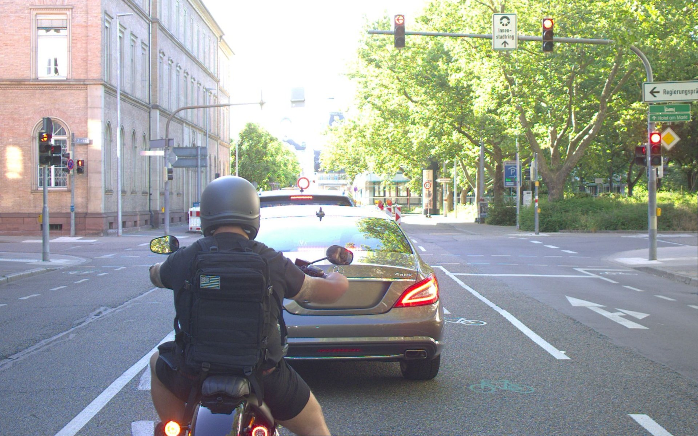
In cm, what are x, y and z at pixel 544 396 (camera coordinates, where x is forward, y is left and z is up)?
(970, -154, -141)

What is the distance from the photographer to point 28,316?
1640 centimetres

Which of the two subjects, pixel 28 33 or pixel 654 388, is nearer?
pixel 654 388

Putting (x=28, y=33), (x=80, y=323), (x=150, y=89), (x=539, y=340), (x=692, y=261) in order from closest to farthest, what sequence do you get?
(x=539, y=340)
(x=80, y=323)
(x=692, y=261)
(x=28, y=33)
(x=150, y=89)

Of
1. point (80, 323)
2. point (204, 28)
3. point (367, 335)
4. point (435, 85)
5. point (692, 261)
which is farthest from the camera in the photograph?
point (204, 28)

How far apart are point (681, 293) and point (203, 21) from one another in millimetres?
58434

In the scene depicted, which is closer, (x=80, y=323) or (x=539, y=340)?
(x=539, y=340)

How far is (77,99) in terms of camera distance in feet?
159

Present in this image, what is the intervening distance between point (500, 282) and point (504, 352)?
10.5 metres

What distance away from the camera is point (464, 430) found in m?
8.21

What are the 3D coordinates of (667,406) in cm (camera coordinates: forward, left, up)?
(928, -239, -142)

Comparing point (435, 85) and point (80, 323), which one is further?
point (435, 85)

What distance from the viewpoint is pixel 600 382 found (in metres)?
10.4

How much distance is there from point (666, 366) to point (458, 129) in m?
62.9

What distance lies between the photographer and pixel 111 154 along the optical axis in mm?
48292

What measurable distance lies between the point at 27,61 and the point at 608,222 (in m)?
24.8

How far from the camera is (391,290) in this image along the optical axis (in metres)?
9.23

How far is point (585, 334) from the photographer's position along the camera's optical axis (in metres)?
14.0

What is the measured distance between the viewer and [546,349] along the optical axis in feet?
40.9

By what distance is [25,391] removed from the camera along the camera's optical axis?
1012cm

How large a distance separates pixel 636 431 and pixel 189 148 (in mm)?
57578

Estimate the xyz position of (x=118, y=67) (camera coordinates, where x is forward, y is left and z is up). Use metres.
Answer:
(50.63, 9.29, 5.88)

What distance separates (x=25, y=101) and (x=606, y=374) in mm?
40607
